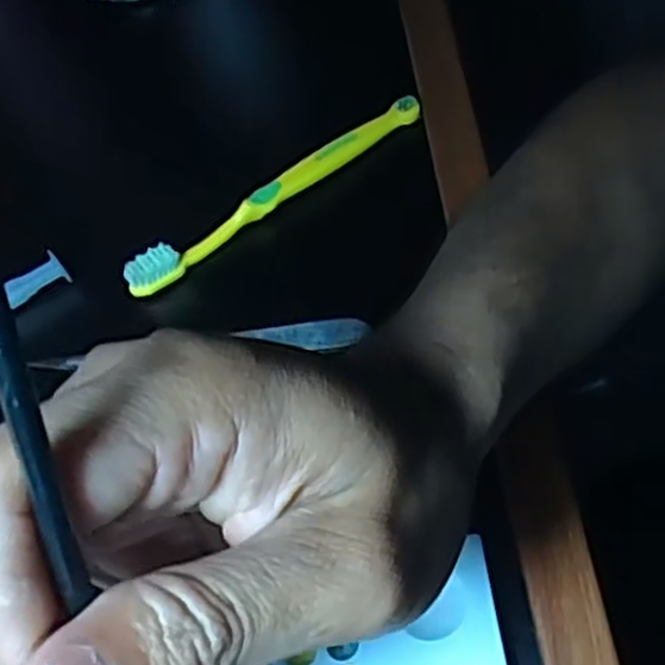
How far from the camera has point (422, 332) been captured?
0.226 metres

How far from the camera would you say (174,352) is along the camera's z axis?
15.6 cm

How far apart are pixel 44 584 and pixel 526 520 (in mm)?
183

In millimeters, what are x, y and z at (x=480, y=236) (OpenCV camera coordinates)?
(48, -31, 264)

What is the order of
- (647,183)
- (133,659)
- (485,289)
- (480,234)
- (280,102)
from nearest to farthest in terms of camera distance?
(133,659), (485,289), (480,234), (647,183), (280,102)

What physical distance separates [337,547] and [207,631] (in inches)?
1.09

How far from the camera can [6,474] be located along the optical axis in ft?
0.429

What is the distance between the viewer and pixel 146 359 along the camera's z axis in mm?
155

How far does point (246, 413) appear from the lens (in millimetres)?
156

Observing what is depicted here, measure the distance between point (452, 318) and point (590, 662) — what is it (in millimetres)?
124

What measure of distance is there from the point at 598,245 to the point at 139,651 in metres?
0.205

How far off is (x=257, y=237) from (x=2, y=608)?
0.276 metres

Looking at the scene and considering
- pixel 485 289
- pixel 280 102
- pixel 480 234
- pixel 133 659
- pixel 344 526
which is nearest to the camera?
pixel 133 659

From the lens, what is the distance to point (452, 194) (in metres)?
0.363

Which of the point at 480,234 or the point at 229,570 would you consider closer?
the point at 229,570

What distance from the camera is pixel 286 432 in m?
0.159

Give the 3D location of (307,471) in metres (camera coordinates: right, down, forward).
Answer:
(-0.004, 0.027, 0.161)

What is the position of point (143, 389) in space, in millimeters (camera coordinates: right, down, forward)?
(-31, 10, 149)

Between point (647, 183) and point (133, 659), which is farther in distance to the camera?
point (647, 183)

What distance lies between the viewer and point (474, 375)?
21.5 cm

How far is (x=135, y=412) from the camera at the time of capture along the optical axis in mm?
146

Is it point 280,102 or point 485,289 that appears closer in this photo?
point 485,289
